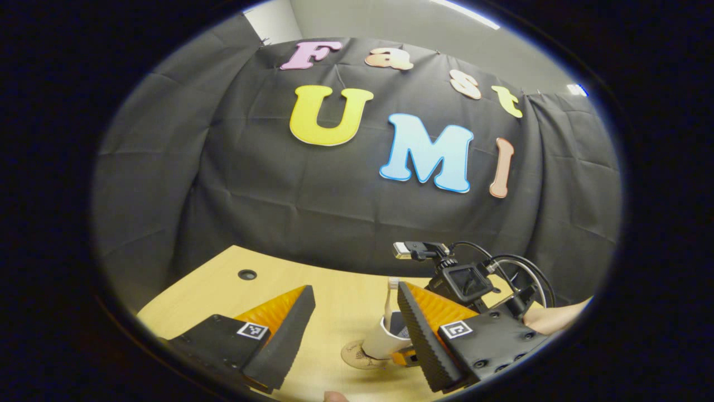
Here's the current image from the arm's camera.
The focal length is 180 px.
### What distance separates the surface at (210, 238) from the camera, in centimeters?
72.2 centimeters.

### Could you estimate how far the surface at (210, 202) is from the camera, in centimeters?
70.1 centimeters.

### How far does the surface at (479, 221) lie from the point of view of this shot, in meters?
0.738 meters.

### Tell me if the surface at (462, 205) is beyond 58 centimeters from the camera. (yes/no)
Yes.

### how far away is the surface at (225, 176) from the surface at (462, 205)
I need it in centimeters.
115.0 centimeters.

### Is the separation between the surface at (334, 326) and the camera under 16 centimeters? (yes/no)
No.

